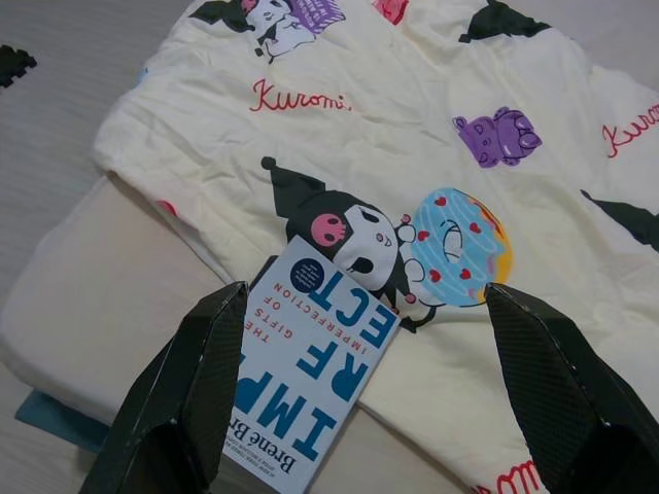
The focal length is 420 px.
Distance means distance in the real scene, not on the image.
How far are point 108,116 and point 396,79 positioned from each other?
0.380 meters

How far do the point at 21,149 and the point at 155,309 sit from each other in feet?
2.941

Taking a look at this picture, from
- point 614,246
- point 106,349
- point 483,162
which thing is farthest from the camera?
point 483,162

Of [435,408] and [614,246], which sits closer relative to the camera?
[435,408]

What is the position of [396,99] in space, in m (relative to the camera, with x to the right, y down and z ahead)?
(0.086, -0.196, 0.560)

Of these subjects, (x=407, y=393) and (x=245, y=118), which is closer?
(x=407, y=393)

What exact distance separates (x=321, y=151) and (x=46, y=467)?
0.665 m

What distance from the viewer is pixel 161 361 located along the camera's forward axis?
0.077 meters

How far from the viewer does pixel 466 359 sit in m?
0.396

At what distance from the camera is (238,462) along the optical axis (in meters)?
0.345

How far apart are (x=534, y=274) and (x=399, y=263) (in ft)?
0.456

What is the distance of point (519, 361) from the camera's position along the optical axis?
3.84 inches

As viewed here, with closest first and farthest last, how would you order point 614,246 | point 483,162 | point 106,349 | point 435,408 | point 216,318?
point 216,318 < point 435,408 < point 106,349 < point 614,246 < point 483,162

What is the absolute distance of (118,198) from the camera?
20.15 inches

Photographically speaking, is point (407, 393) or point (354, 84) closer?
point (407, 393)

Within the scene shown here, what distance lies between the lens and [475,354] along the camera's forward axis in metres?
0.396

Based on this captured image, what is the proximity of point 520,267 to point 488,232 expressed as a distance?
0.048m

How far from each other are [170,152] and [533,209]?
0.420m

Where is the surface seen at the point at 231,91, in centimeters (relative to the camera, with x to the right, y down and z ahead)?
(-12.9, -20.3, 54.8)

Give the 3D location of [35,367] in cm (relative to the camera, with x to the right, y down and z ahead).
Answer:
(-28.8, 11.6, 41.7)

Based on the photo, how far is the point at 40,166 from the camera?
1.020 meters

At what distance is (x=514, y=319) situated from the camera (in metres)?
0.101

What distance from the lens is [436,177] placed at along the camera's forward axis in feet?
1.609
